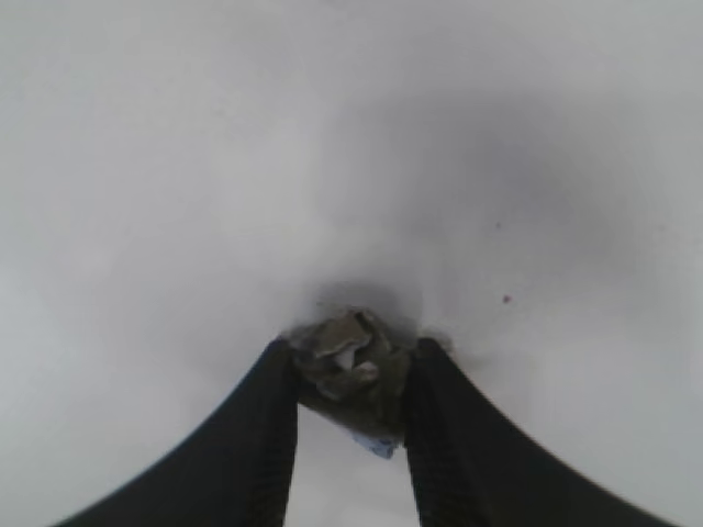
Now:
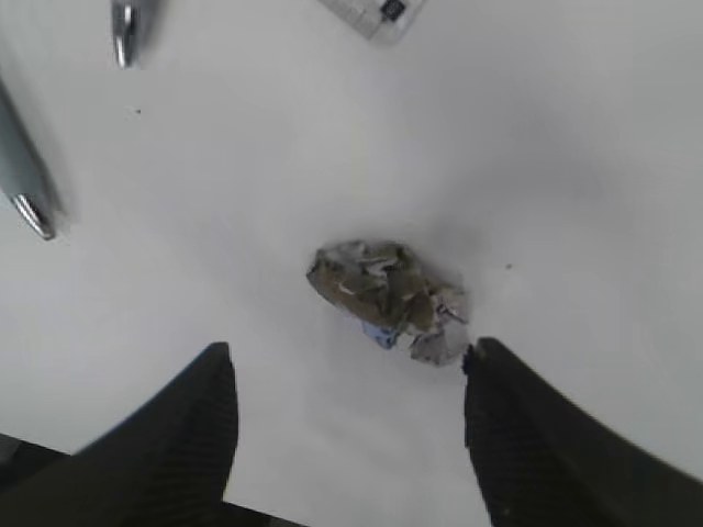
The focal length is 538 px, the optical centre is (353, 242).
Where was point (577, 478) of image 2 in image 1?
on the gripper
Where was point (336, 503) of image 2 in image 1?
out of view
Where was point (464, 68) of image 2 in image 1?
[477, 36]
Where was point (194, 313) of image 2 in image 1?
[104, 373]
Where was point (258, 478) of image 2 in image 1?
out of view
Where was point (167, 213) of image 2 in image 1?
[51, 244]
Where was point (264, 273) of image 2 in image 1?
[197, 321]
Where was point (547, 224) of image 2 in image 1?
[584, 253]
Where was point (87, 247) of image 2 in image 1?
out of view
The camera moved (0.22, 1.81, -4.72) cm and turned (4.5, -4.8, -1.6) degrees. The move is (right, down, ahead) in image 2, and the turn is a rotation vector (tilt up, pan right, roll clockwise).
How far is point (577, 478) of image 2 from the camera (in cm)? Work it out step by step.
Match in image 1: it moves with the camera, so can't triangulate
Depth by eye ≈ 6.9 cm
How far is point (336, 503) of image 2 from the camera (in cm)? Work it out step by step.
Match in image 1: out of view, so can't triangulate
Depth by eye ≈ 20.6 cm
